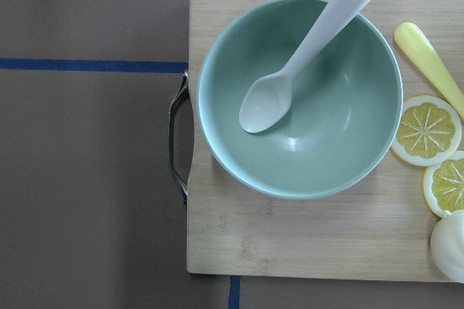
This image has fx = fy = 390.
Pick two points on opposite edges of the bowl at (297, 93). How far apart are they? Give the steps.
Physical size ~ 13.5 cm
Edges: (207, 56), (390, 140)
Size in pixels = sqrt((390 - 207)**2 + (140 - 56)**2) = 201 px
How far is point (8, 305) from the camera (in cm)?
36.2
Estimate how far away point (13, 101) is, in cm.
36.1
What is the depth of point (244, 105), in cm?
30.3
